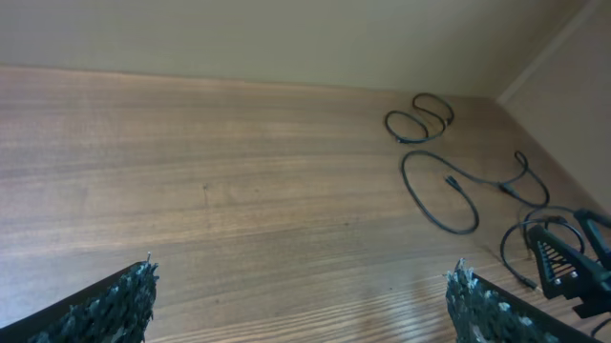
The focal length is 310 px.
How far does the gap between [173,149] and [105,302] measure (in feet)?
1.62

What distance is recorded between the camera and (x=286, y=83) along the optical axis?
741 millimetres

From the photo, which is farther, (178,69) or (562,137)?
(562,137)

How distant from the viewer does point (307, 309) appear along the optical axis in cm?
41.8

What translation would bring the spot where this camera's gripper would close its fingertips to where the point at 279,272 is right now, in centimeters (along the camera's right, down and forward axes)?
(-3.7, 10.8, 34.4)

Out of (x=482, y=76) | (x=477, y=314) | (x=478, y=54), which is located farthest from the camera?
(x=482, y=76)

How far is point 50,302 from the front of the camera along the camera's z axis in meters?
0.34

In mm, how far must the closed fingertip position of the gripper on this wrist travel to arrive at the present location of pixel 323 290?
372

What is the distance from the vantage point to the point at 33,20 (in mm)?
506

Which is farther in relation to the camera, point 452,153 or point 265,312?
point 452,153

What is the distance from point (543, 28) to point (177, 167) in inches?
39.25

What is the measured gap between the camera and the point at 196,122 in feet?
1.90

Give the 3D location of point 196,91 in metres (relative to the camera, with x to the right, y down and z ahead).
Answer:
(-0.226, -0.166, 0.635)

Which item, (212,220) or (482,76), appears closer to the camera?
(212,220)

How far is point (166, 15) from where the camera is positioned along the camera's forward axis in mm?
556

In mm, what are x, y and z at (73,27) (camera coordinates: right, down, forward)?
(-402, -251, 528)

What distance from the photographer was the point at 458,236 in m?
0.58

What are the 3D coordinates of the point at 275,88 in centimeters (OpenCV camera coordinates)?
(-7.1, -19.6, 71.8)

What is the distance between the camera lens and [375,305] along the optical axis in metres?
0.45

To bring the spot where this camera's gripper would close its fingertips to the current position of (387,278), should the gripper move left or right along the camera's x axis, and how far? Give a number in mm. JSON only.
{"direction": "right", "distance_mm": 127}

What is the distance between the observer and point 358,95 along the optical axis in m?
0.80

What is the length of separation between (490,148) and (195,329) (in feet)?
2.64

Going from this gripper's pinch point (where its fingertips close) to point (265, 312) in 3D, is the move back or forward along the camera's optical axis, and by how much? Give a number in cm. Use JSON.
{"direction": "forward", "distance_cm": 30.5}

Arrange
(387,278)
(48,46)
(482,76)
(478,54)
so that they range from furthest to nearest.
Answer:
1. (482,76)
2. (478,54)
3. (48,46)
4. (387,278)

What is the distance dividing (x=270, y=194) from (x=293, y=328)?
210mm

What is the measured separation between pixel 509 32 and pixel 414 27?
30.4 centimetres

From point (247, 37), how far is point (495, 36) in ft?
2.14
